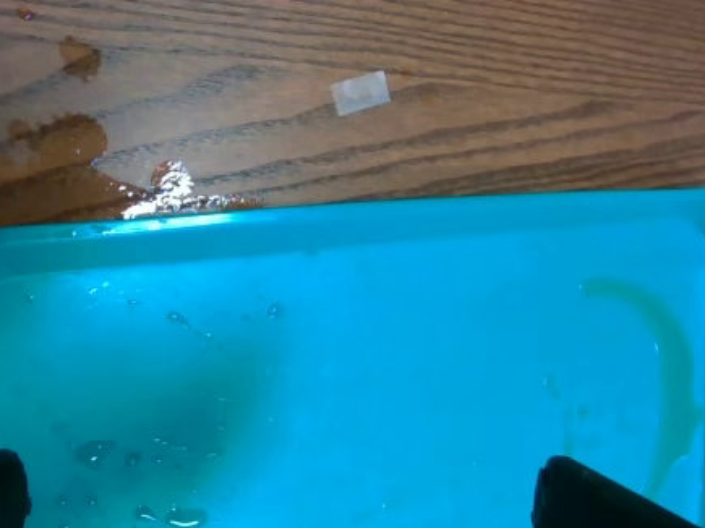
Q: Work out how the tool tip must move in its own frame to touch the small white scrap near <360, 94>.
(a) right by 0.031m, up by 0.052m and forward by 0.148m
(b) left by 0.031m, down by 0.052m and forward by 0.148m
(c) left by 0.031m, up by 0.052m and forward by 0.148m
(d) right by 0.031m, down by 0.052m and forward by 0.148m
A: (a)
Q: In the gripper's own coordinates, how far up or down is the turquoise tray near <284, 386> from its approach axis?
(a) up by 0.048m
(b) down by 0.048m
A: (b)
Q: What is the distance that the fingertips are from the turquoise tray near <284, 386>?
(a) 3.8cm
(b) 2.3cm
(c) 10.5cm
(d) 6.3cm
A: (c)
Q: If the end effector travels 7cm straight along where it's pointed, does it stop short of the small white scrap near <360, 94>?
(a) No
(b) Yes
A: (b)
